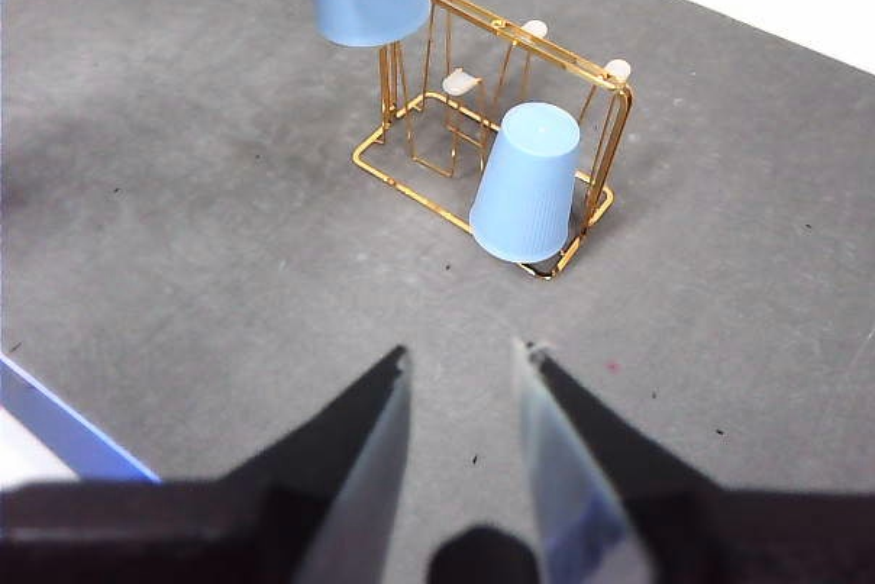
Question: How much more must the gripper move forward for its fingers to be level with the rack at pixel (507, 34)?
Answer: about 38.3 cm

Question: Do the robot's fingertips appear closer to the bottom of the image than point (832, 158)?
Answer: yes

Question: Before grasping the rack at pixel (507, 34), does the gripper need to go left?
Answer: no

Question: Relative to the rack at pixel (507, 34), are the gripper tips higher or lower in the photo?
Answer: lower

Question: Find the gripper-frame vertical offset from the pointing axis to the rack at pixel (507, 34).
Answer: up: 3.6 cm

